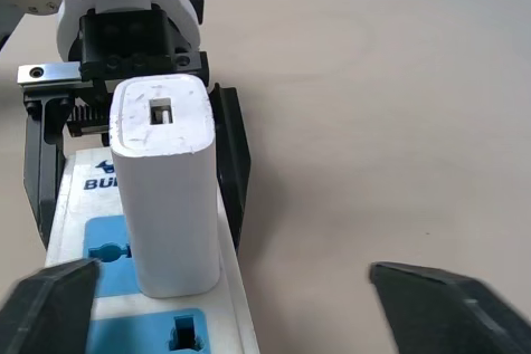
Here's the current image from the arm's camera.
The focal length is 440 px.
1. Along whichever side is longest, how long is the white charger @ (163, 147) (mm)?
I'd guess 60 mm.
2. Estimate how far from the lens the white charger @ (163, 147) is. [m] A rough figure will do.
I'd say 0.10 m.
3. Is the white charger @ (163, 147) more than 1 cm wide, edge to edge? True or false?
True.
